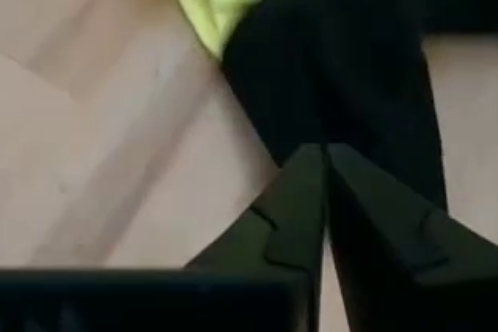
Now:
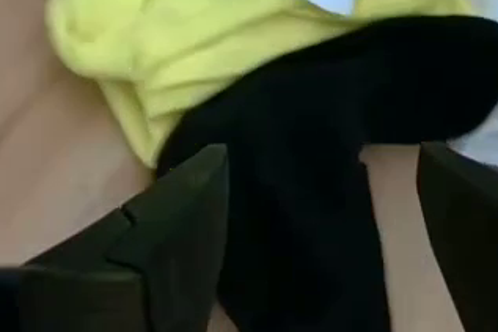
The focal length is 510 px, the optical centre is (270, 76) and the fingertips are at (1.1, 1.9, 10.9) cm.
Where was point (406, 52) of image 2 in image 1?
out of view
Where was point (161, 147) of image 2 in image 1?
[226, 37]
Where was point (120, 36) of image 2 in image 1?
out of view
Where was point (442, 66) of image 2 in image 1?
out of view
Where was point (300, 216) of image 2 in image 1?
[362, 95]
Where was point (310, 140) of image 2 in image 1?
[374, 26]
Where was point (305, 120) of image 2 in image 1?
[370, 7]
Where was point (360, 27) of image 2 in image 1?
out of view
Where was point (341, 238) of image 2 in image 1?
[401, 116]
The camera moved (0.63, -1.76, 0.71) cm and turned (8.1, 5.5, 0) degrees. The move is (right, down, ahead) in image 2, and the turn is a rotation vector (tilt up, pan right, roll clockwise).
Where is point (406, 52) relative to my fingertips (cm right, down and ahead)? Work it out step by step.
Same point in image 1: out of view, so can't triangulate
Depth ≈ 25.6 cm
Right of the camera = (x − centre x) × depth ÷ focal length = (406 − 270) × 25.6 ÷ 510 = 6.8 cm
Down from the camera = (y − centre y) × depth ÷ focal length = (52 − 76) × 25.6 ÷ 510 = -1.2 cm
From the fingertips = (right, down, depth) − fingertips = (6.8, -1.2, 25.6) − (1.1, 1.9, 10.9) = (5.7, -3.1, 14.7) cm
Between the fingers? no
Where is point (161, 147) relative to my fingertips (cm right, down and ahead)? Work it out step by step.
Same point in image 1: (226, 37)
Lens distortion: small
Corrected for the turn = (226, 37) rotated by (-8.1, -5.5, 0) degrees = (176, 109)
Disparity in y = 109 − 147 = -38 px
Pixels from centre = 109 − 76 = 33 px
Depth = (focal length × move down − pixels from centre × move ahead) ÷ disparity = (510 × (-1.76) − 33 × 0.71) ÷ (-38) = (-897.6 − 23.43) ÷ (-38) = -921.03 ÷ (-38) = 24.2 cm
Right of the camera = (x − centre x) × depth ÷ focal length = (161 − 270) × 24.2 ÷ 510 = -5.2 cm
Down from the camera = (y − centre y) × depth ÷ focal length = (147 − 76) × 24.2 ÷ 510 = 3.4 cm
From the fingertips = (right, down, depth) − fingertips = (-5.2, 3.4, 24.2) − (1.1, 1.9, 10.9) = (-6.3, 1.5, 13.3) cm
Between the fingers? no
